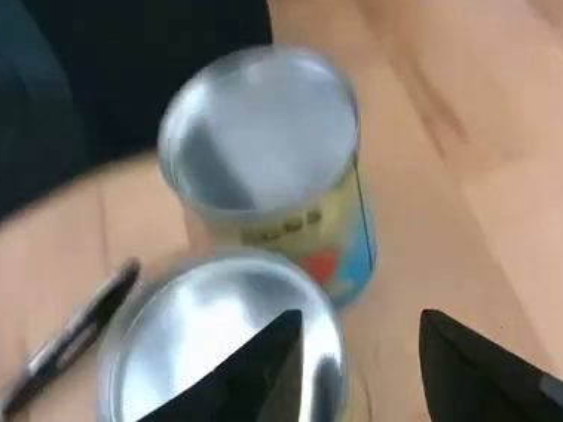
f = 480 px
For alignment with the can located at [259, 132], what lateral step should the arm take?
2.9cm to the left
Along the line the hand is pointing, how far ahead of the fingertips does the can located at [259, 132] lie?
6.6cm
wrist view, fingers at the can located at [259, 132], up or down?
Up
